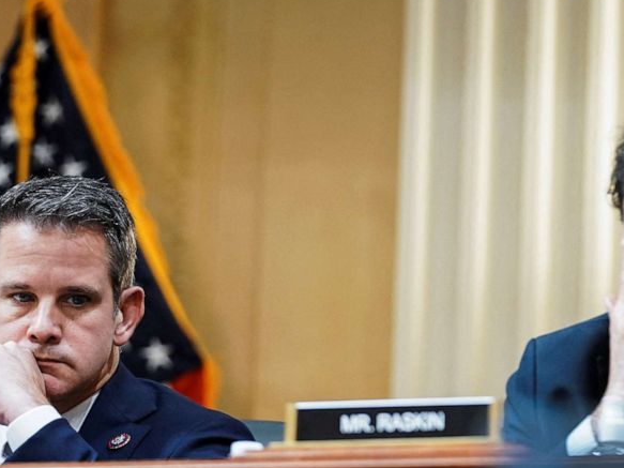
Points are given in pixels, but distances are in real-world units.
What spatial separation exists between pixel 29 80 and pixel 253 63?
1.33 metres

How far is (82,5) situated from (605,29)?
6.56 feet

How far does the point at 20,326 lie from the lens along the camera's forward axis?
17.4 ft

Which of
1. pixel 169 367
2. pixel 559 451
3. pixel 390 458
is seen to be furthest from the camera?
pixel 169 367

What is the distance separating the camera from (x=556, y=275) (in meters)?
11.3

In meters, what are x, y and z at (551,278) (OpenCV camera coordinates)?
(0.86, 0.16, 11.26)

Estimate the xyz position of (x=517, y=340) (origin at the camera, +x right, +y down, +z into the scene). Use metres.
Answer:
(0.74, 0.38, 11.18)

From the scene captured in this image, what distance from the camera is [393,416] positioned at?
3688mm

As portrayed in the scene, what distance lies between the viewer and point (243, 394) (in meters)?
11.8

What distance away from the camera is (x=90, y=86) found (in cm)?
1118

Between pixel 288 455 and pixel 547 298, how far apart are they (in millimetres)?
7619

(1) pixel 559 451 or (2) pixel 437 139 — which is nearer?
(1) pixel 559 451

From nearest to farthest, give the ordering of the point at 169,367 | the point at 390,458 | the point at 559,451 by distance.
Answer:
the point at 390,458, the point at 559,451, the point at 169,367

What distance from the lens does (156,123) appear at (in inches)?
478

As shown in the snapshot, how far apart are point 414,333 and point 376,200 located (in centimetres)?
86

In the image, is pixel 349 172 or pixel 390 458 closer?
pixel 390 458

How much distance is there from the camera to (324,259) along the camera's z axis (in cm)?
1192

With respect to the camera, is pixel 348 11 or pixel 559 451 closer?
pixel 559 451

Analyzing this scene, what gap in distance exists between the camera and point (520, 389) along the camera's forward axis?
18.1 ft

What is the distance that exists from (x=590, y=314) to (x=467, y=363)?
0.49 meters

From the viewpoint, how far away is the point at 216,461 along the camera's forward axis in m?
3.64

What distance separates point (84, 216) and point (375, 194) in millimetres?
6620

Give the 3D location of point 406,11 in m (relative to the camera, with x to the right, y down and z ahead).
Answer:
(0.36, -0.85, 11.87)
